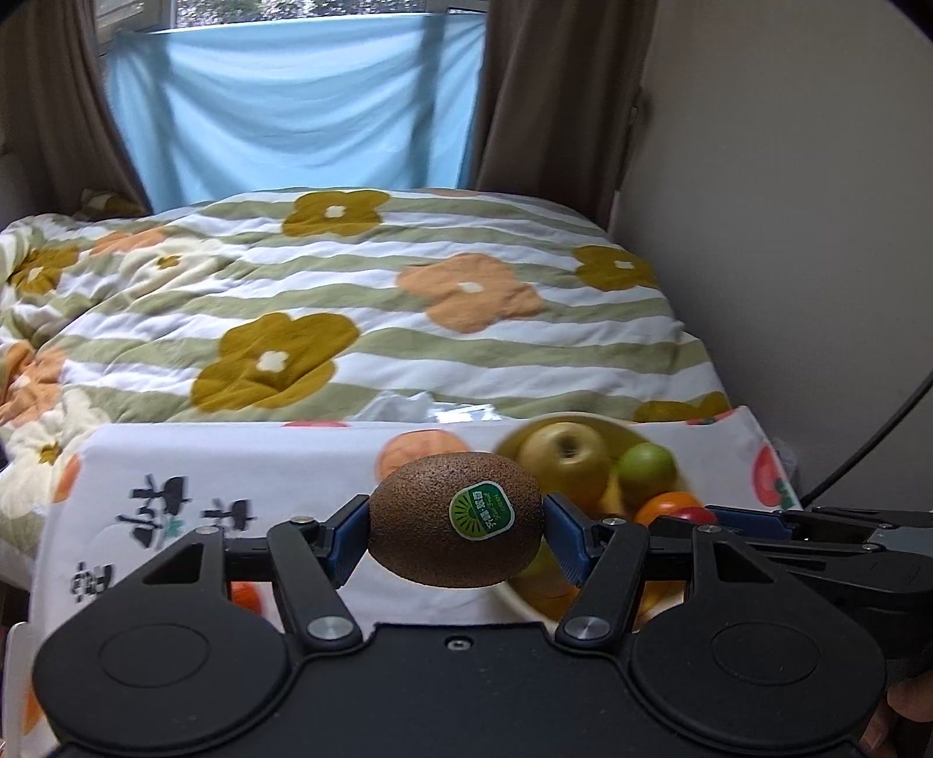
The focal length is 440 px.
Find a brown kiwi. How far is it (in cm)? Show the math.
Pixel: (484, 493)
Endpoints: (370, 519), (542, 519)
Apparent size = 542 − 370 = 172 px
Physical size ≈ 5.4 cm
Distance = focal length × physical size ÷ apparent size = 440 × 5.4 ÷ 172 = 13.8 cm
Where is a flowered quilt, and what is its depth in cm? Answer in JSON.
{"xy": [293, 304], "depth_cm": 77.6}
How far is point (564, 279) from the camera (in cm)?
94.4
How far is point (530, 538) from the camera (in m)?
0.13
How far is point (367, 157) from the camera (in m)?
1.32
